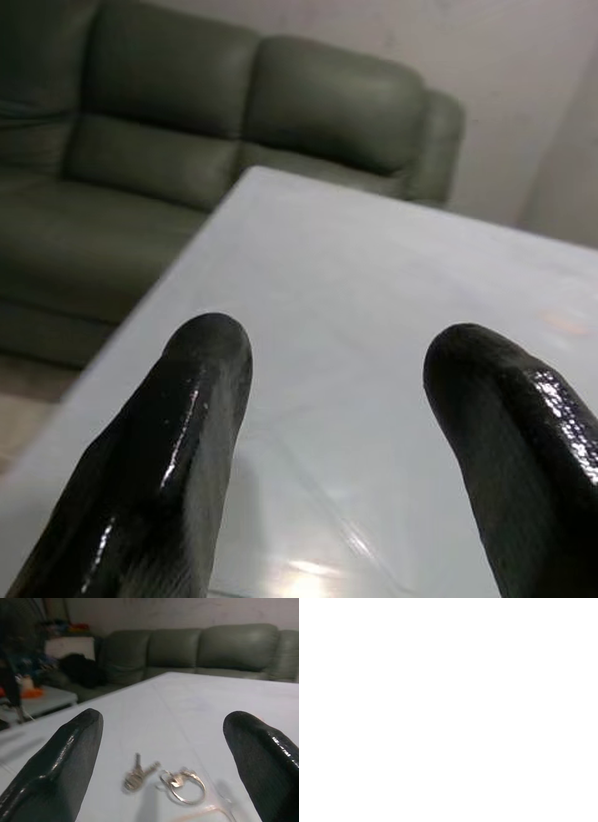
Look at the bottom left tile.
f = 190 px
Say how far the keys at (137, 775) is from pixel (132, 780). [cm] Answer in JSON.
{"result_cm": 1.1}
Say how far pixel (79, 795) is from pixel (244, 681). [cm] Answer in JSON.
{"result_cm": 89.3}
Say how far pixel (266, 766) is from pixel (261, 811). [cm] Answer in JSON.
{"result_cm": 1.8}
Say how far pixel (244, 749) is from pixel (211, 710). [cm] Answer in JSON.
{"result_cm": 38.7}
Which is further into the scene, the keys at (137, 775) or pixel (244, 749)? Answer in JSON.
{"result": "keys at (137, 775)"}
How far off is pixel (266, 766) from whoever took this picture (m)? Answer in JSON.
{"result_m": 0.068}
